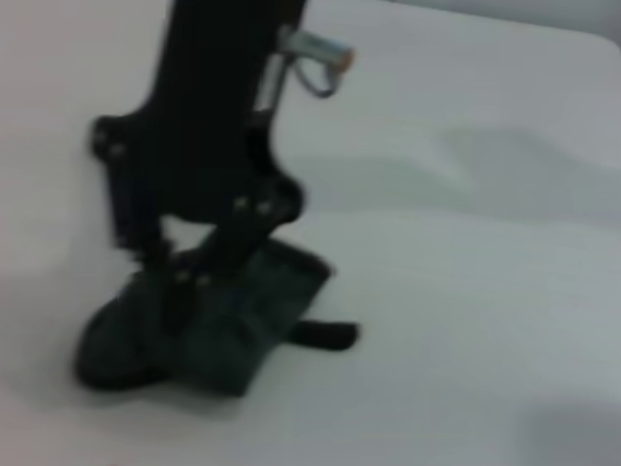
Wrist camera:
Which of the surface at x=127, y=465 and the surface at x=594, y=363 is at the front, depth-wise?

The closer one is the surface at x=127, y=465.

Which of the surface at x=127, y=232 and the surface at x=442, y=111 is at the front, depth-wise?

The closer one is the surface at x=127, y=232.

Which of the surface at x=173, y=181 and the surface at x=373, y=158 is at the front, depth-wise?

The closer one is the surface at x=173, y=181.

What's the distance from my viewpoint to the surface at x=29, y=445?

Looks like 363 mm.

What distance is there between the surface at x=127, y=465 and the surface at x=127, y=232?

My estimate is 93 mm.

